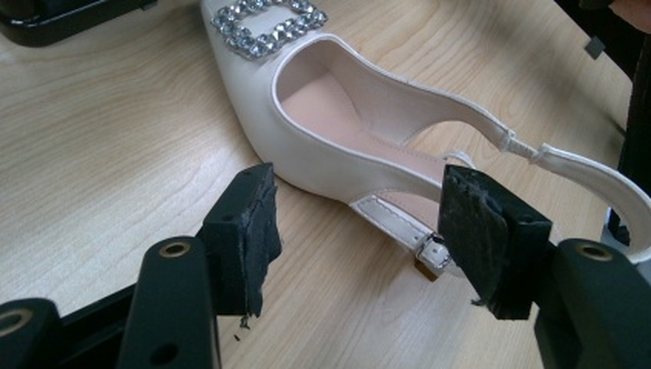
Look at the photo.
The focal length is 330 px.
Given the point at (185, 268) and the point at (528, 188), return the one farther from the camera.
point at (528, 188)
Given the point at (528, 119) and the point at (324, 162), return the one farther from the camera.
point at (528, 119)
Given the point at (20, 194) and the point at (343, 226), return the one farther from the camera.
point at (343, 226)
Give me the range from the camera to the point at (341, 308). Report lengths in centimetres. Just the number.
17.7
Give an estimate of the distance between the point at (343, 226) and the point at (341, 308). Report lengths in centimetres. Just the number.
4.5
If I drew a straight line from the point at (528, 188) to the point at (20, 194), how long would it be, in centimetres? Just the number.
32.6
